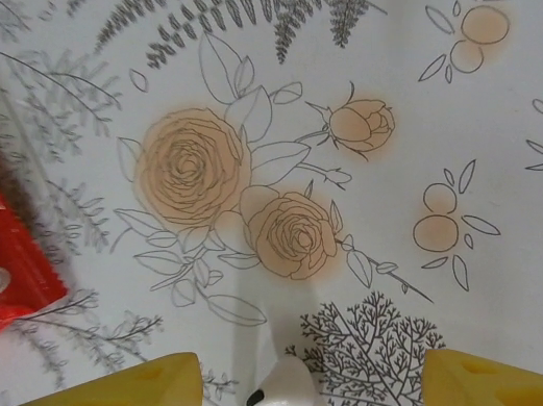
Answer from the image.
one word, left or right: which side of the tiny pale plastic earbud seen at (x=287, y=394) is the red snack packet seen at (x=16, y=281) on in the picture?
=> left
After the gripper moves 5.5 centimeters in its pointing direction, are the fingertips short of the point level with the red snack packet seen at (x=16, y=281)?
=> No.
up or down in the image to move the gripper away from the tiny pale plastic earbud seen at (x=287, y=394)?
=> up
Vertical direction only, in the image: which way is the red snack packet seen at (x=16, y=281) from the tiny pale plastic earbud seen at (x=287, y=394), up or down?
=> up
